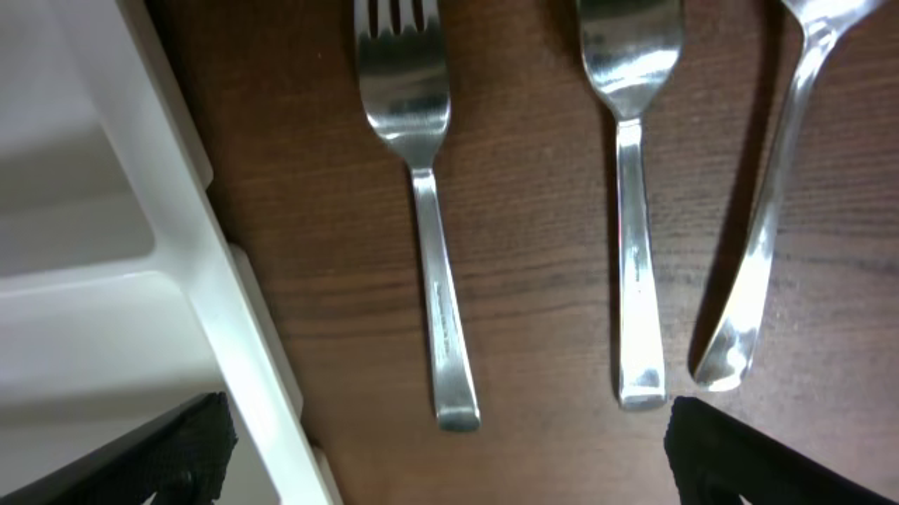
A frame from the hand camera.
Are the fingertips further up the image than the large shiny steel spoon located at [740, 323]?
no

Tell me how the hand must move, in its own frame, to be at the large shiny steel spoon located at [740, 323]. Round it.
right: 11 cm, down: 2 cm, forward: 7 cm

